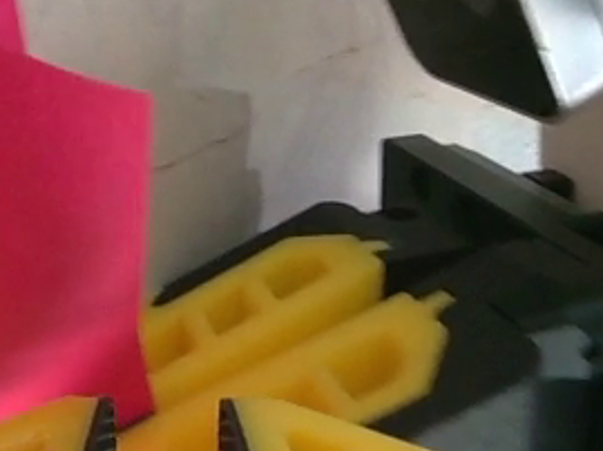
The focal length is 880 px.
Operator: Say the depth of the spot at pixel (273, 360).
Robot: The distance from the camera to the spot at pixel (273, 360) is 5.0 inches.
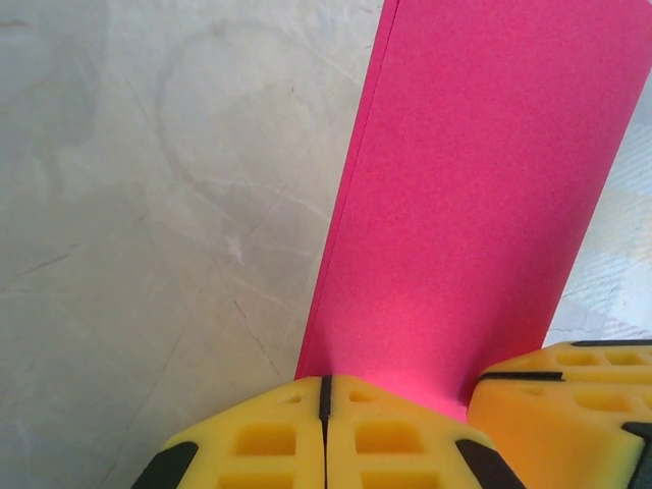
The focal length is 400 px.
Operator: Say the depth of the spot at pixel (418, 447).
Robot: The distance from the camera to the spot at pixel (418, 447) is 2.5 inches.
